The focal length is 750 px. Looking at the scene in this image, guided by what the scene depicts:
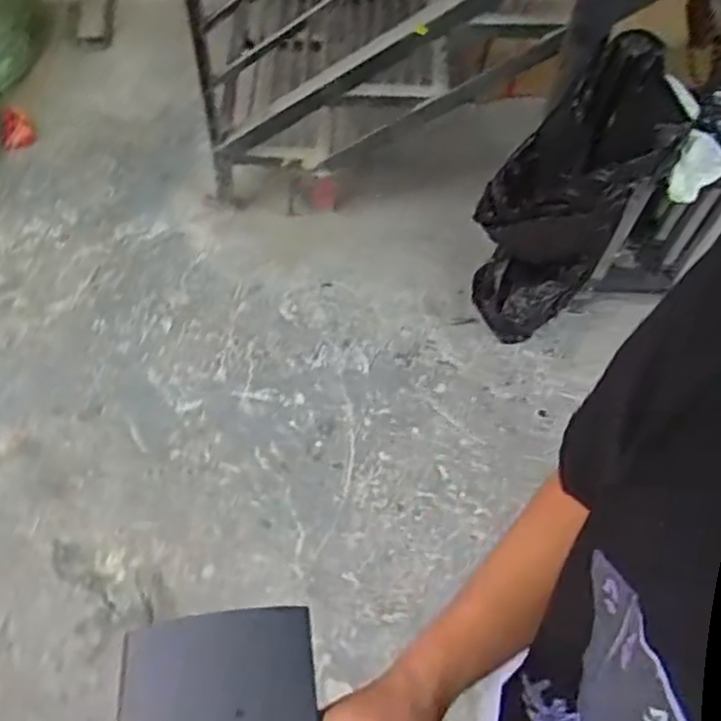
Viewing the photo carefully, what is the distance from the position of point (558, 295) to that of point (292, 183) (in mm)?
796

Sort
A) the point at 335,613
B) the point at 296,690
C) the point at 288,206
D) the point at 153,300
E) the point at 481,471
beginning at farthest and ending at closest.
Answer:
the point at 288,206 → the point at 153,300 → the point at 481,471 → the point at 335,613 → the point at 296,690

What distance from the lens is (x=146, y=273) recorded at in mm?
1887

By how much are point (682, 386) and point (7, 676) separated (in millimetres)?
1433

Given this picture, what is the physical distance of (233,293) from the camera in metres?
1.921

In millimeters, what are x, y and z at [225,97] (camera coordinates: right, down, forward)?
(-322, -629, 1796)

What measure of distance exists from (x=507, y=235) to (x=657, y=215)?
1.112ft

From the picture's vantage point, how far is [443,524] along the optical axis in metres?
1.609

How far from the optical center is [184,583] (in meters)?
1.571

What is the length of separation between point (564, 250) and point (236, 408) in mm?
812

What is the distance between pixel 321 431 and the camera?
171.5 centimetres

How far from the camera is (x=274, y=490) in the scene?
1.636 metres

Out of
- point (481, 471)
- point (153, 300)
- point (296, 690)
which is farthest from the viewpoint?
point (153, 300)

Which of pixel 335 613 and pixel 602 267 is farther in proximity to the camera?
pixel 602 267

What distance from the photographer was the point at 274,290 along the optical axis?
1924mm

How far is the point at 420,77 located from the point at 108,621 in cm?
134.5

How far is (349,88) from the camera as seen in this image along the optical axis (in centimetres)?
169.0

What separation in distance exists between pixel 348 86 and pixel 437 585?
3.610 ft

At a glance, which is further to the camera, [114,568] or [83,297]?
[83,297]

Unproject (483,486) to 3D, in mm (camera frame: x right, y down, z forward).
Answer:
(270, 277, 1652)

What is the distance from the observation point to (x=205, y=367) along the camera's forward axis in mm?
1862

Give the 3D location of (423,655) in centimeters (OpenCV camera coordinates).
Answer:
(3.8, 17.8, 45.1)
